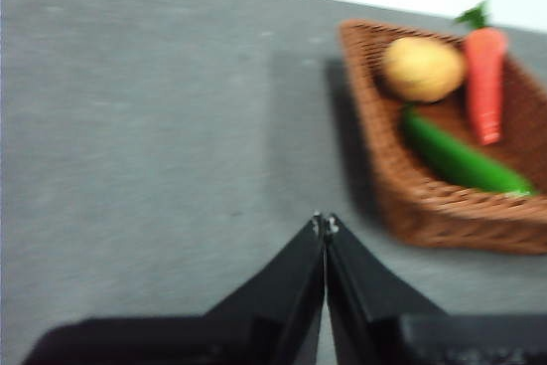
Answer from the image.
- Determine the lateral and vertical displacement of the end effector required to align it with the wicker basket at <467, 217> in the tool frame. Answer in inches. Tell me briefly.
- You'd move 3.2 inches right and 2.3 inches down.
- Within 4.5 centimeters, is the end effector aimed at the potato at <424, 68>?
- No.
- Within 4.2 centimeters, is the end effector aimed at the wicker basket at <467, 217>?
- No.
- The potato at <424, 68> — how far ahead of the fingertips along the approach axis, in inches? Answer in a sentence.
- In the pointing direction, the distance still to close between the jaws and the potato at <424, 68> is 11.8 inches.
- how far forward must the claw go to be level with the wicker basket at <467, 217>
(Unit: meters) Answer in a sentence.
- The approach depth from the fingertips to the wicker basket at <467, 217> is about 0.108 meters.
